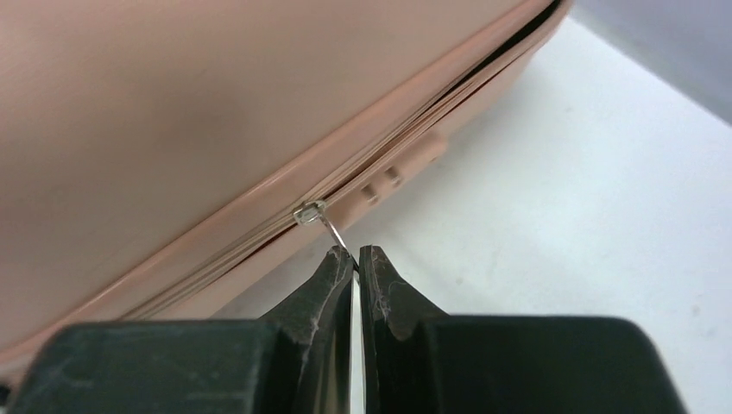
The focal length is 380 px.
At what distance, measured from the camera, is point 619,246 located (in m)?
0.28

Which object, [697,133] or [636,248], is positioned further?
[697,133]

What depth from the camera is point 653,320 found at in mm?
264

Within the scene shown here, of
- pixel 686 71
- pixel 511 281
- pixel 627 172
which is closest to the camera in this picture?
pixel 511 281

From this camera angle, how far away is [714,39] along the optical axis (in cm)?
32.3

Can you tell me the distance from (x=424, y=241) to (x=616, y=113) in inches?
8.32

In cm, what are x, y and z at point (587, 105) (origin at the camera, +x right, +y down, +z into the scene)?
(19.7, -8.9, 32.6)

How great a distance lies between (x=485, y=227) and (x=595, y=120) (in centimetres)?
14.5

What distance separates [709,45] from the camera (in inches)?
12.89

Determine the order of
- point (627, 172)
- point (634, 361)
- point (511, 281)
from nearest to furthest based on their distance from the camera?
point (634, 361)
point (511, 281)
point (627, 172)

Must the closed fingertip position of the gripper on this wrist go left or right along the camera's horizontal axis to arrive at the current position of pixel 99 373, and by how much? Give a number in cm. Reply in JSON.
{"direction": "left", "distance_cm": 1.9}

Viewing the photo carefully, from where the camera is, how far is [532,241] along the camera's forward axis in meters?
0.28

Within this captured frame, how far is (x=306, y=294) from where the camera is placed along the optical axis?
9.2 cm

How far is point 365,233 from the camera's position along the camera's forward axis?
279 millimetres

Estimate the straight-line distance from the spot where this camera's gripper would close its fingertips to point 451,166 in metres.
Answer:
0.18

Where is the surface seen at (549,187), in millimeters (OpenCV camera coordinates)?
(149, -15, 297)

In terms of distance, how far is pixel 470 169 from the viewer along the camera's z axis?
11.83 inches

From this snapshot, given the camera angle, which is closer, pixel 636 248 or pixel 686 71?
pixel 636 248

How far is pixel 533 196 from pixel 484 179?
0.04 metres

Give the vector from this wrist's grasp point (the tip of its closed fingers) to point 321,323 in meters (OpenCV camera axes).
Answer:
(-0.005, 0.005, -0.075)

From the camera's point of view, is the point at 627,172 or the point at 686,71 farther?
the point at 686,71

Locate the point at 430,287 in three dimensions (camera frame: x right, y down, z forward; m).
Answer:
(0.048, 0.058, 0.268)

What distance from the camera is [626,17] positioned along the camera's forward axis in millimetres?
359

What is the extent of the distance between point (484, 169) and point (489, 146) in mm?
23

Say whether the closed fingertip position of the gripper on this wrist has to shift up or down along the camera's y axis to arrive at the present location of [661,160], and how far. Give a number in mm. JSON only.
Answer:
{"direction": "up", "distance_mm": 56}

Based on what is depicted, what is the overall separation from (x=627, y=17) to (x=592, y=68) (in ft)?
0.25

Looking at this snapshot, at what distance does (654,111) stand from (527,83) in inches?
4.46
